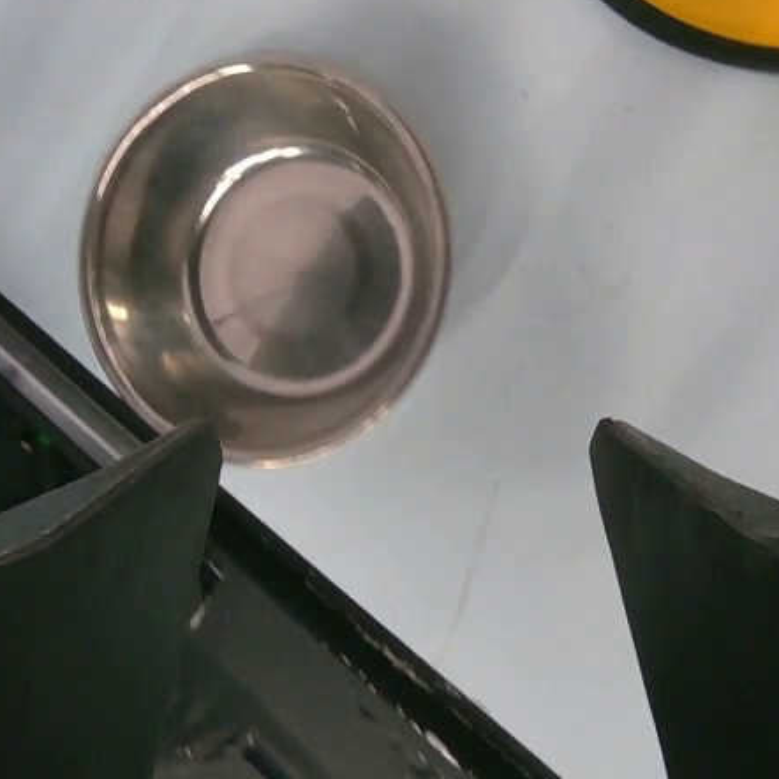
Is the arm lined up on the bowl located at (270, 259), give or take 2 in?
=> no
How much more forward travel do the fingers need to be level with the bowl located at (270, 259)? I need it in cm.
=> 11.9
